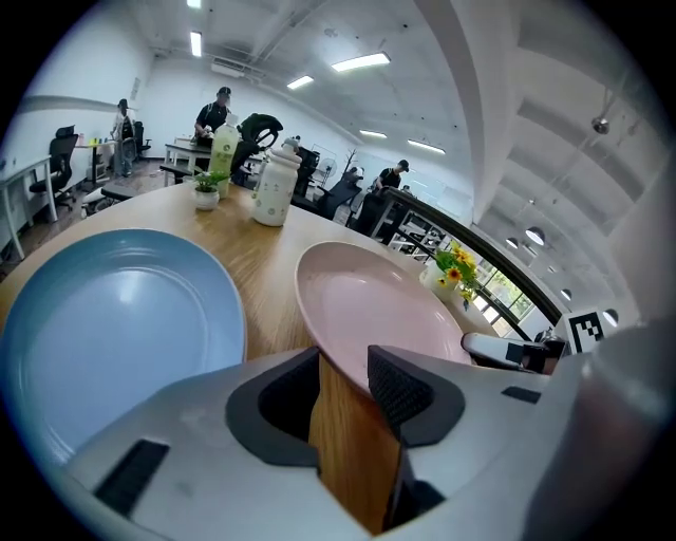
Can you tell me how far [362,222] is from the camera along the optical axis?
1.659 metres

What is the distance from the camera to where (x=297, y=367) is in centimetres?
7.8

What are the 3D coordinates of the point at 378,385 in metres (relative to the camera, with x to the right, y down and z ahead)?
(0.024, 0.076, 0.089)

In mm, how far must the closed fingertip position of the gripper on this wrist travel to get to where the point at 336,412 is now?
78

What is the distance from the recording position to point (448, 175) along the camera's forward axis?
392.9 cm

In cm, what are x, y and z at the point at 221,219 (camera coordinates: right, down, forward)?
(-25.0, -10.4, 27.9)

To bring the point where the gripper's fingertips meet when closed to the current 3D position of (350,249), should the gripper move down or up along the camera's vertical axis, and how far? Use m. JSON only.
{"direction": "up", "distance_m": 0.080}

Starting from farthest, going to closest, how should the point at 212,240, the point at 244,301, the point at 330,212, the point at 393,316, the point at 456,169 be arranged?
the point at 456,169, the point at 330,212, the point at 212,240, the point at 393,316, the point at 244,301

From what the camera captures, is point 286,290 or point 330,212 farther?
point 330,212

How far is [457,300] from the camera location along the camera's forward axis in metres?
0.515

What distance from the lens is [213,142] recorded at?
0.829 ft

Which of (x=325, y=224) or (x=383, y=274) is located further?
(x=325, y=224)

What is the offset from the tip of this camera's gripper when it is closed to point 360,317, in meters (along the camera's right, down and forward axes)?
(0.014, 0.000, 0.061)

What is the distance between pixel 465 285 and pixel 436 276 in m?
0.084

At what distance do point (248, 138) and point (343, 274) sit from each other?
74.1 centimetres

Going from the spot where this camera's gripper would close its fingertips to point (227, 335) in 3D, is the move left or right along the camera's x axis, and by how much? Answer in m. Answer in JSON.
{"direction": "left", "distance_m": 0.104}

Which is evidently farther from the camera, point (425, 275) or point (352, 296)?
point (425, 275)

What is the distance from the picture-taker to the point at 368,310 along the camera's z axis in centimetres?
18.6

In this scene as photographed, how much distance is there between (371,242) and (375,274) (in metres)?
0.359

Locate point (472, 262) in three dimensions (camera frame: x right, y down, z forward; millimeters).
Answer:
(354, -17, 357)

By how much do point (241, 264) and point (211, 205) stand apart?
19.6cm

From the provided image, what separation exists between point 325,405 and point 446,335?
0.177 metres

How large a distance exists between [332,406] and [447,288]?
419 mm

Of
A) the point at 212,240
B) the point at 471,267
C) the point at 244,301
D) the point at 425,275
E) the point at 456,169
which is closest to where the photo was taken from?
the point at 244,301

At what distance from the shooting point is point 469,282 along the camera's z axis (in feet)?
1.213

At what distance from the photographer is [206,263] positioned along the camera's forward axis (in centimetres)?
14.1

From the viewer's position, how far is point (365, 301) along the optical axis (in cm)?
19.5
